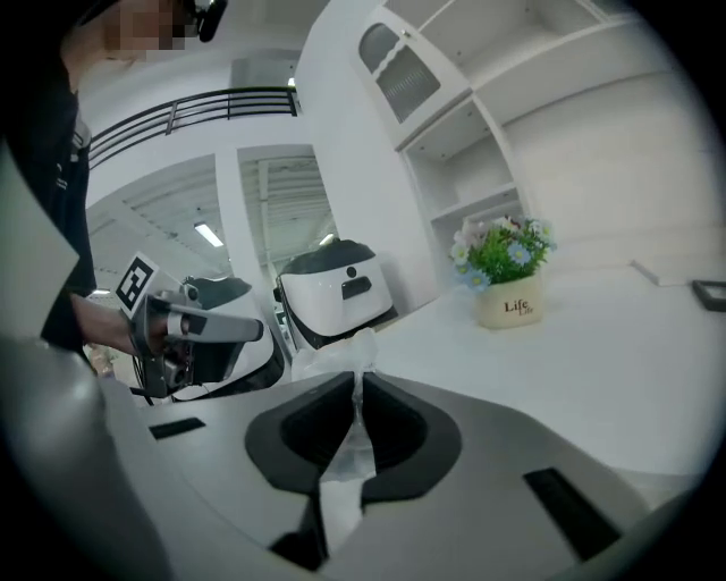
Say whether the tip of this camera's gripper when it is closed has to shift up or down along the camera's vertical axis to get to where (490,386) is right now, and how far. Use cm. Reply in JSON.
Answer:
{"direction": "down", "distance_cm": 5.8}

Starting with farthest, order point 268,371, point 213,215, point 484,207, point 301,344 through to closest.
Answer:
point 213,215
point 301,344
point 268,371
point 484,207

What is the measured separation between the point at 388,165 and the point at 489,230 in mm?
806

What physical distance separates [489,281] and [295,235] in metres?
4.39

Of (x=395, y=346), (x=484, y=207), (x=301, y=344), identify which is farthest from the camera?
(x=301, y=344)

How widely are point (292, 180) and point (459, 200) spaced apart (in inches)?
104.32

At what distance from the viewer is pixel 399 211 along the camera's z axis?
0.87 m

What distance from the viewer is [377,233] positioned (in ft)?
3.62

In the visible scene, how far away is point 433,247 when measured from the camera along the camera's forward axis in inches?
19.98

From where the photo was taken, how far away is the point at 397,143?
1.468 ft

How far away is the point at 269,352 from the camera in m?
0.67

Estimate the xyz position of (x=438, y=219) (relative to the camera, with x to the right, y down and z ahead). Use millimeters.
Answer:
(235, -212, 484)

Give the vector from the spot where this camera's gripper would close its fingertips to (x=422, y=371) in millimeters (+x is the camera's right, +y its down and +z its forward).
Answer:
(92, 66, 116)

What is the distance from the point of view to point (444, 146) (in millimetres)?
452

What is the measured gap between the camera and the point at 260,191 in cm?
209.5

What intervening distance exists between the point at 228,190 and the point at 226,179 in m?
0.11

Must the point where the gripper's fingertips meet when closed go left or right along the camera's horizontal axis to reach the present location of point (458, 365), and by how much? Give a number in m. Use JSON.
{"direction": "right", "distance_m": 0.140}

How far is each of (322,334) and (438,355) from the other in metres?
0.58

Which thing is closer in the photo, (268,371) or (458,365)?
(458,365)

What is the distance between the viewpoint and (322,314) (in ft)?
2.44

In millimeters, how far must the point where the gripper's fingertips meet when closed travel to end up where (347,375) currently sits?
6

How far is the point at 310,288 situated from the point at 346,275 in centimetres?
17.7

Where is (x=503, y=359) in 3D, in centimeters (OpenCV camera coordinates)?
(18.8, 9.5, 18.1)

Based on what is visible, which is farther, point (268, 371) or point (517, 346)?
point (268, 371)

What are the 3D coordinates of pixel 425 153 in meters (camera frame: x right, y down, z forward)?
(0.218, -0.462, 0.480)

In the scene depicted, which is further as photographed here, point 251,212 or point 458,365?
point 251,212

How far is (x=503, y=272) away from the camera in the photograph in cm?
21.8
